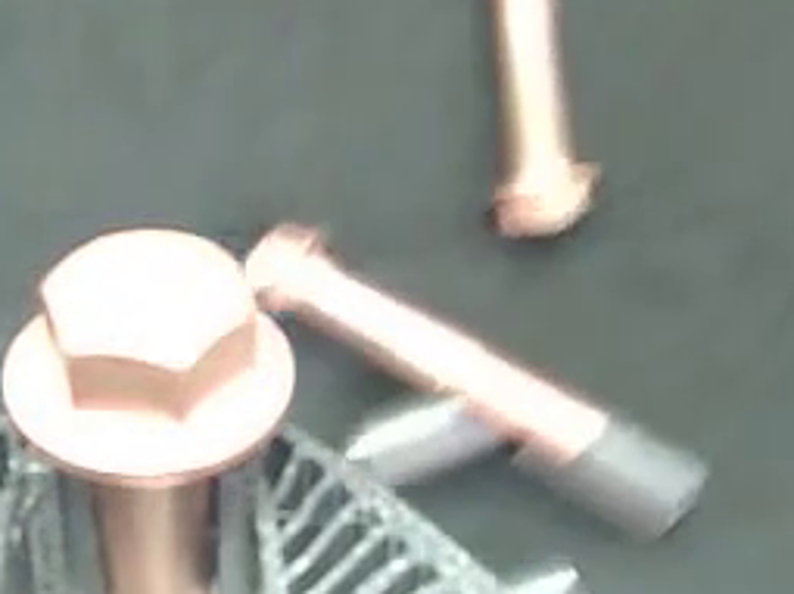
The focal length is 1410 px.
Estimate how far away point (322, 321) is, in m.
0.290
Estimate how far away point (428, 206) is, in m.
0.291
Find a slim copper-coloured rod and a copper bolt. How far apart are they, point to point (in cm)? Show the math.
Slim copper-coloured rod: at (590, 449), depth ≈ 29.2 cm
Copper bolt: at (549, 185), depth ≈ 28.3 cm
Offset across the image ≈ 5.5 cm
Depth offset = 29.2 - 28.3 = 0.9 cm
Straight-line distance = √(offset across the image² + depth offset²) = √(5.5² + 0.9²) = 5.6 cm
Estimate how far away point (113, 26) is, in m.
0.290
